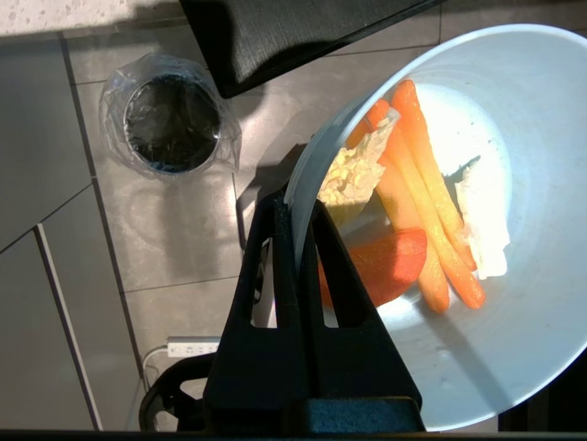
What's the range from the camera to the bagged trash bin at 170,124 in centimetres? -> 82.7 cm.
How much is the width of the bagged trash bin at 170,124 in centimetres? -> 25.4 cm.
